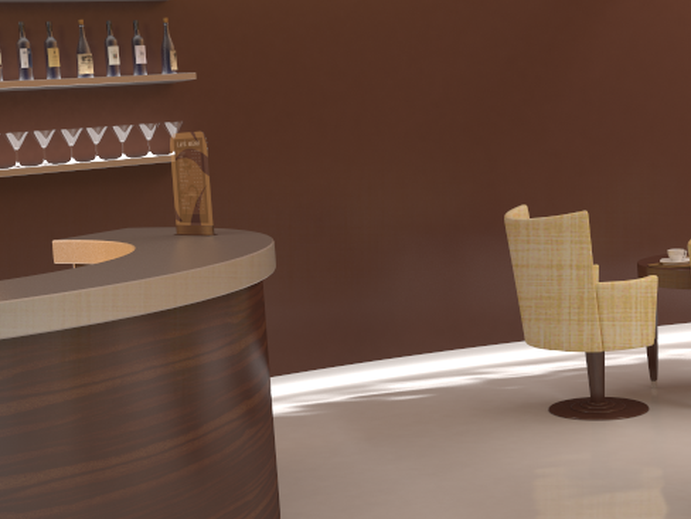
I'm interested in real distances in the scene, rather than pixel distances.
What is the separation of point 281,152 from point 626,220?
2285 mm

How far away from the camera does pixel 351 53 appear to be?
7.29 meters

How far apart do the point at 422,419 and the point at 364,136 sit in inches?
71.3

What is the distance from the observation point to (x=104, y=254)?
5.07 metres

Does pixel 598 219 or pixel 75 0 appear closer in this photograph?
pixel 75 0

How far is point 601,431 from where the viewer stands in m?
5.96

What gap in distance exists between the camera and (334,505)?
5.04m

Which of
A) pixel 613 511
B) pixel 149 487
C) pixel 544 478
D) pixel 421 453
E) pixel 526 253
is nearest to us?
pixel 149 487

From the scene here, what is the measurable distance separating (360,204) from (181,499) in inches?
150

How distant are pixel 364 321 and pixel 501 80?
66.1 inches

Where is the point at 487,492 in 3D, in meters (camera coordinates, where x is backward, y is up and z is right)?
(-5.11, -0.92, 0.56)

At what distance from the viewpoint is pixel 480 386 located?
709 centimetres

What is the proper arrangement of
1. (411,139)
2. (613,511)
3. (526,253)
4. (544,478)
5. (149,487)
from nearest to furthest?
(149,487), (613,511), (544,478), (526,253), (411,139)

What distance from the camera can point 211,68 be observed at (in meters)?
6.87

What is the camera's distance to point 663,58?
7.94 meters

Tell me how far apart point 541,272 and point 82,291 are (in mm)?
3145

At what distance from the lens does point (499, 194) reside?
304 inches

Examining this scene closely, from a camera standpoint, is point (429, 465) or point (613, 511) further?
point (429, 465)

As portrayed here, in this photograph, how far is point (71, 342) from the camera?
11.3ft

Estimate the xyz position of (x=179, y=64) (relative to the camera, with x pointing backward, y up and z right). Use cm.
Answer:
(-676, 106, -91)

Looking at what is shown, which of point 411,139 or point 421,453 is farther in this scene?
point 411,139

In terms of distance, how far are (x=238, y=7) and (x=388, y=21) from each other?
95cm

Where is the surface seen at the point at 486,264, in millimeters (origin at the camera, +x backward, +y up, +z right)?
(-7720, -27, 844)
